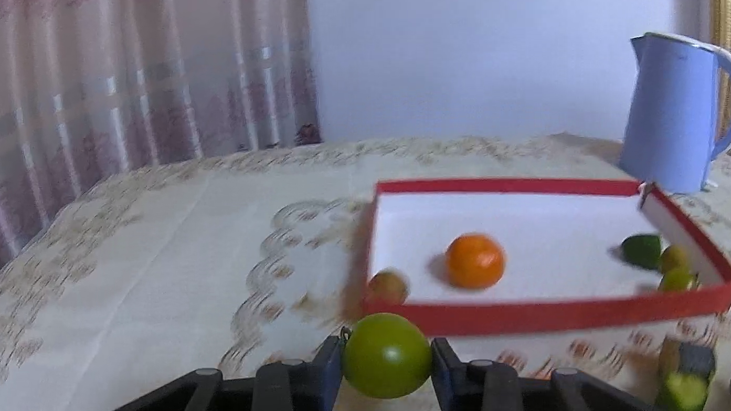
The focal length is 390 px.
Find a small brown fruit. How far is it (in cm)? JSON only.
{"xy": [388, 285], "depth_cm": 25.7}
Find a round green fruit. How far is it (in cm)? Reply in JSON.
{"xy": [388, 363], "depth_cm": 12.8}
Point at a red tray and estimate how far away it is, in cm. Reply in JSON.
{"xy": [547, 312], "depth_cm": 22.8}
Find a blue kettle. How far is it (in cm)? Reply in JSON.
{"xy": [671, 114], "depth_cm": 41.4}
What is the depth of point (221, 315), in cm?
27.0
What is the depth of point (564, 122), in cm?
103.1
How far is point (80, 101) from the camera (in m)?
0.566
